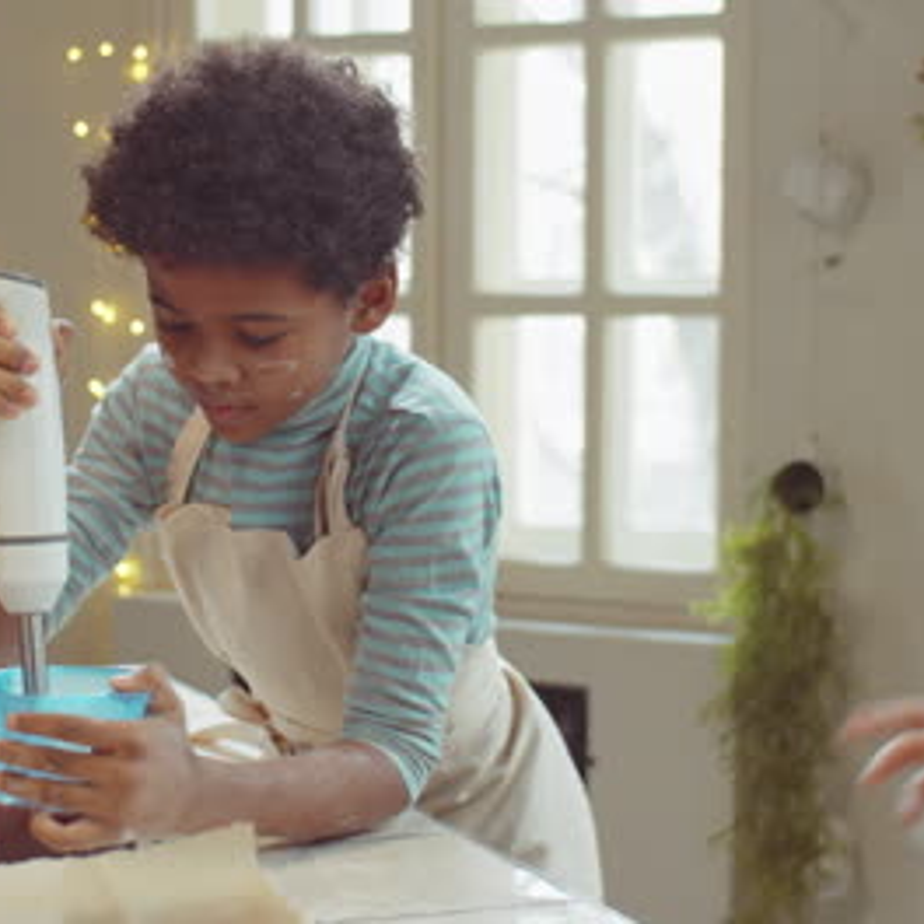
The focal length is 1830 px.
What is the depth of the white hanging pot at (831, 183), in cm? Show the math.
Opposite edges: (781, 186), (871, 186)
Physical span ≈ 11.8 cm
Span in pixels = 871 - 781 = 90 px
Depth = focal length · physical span / span in pixels = 1830 · 11.8 / 90 = 239.9 cm
